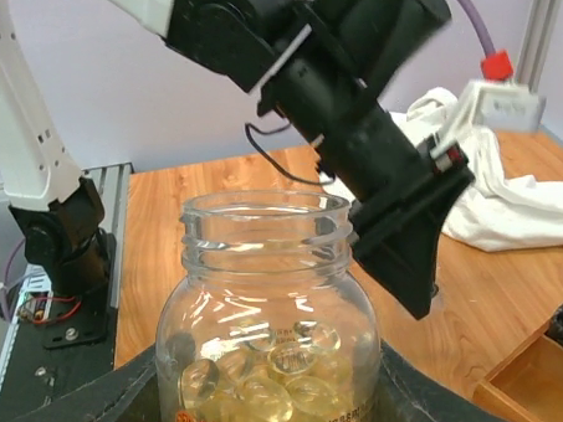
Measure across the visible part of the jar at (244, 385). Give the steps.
Real size: about 4.4 cm
Opposite edges: (160, 385), (374, 385)
Apparent size = 374 - 160 = 214 px
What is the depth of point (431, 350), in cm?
51.1
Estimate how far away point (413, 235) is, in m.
0.349
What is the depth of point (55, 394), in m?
0.497
